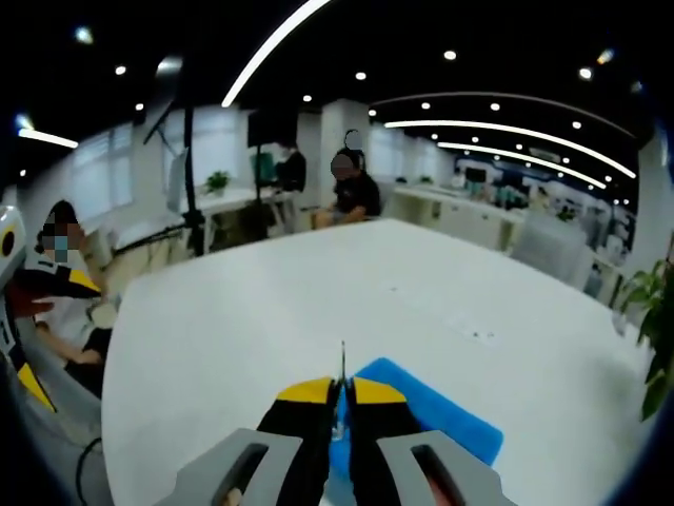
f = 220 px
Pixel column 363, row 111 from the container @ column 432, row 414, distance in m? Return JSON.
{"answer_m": 4.08}
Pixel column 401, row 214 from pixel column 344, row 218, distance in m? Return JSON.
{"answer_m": 1.68}
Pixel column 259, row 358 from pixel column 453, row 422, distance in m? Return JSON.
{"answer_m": 0.26}
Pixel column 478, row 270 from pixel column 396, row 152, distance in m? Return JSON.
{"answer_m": 5.18}
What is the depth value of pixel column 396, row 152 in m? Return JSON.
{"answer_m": 4.81}
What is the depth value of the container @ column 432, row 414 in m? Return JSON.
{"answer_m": 0.18}
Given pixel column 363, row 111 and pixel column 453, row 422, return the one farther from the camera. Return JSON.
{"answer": "pixel column 363, row 111"}
